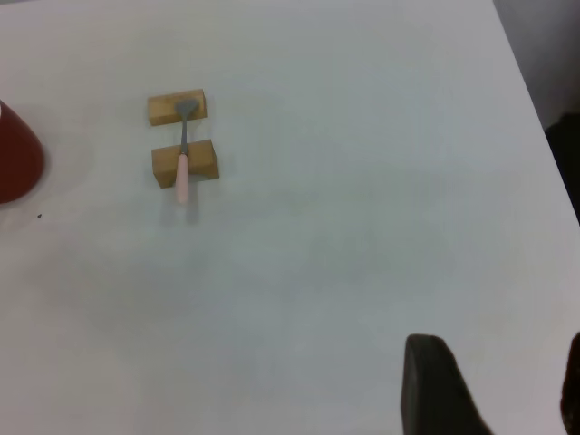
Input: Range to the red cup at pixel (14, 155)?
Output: about 54.4 centimetres
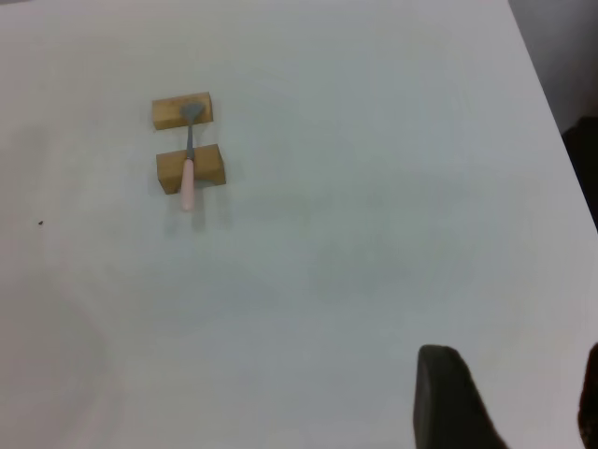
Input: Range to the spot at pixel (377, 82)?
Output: about 63.4 centimetres
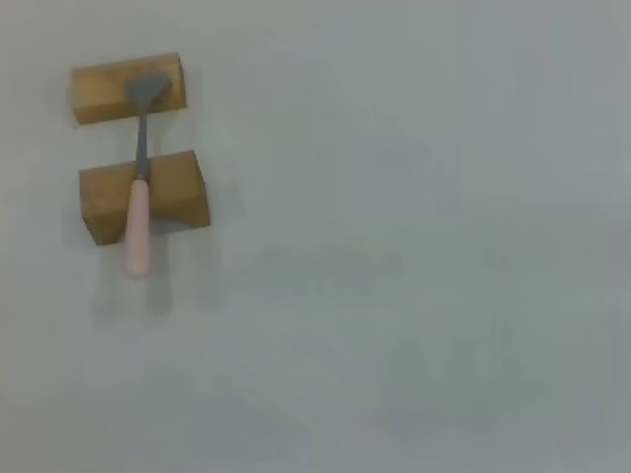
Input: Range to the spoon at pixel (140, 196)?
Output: about 53.8 centimetres
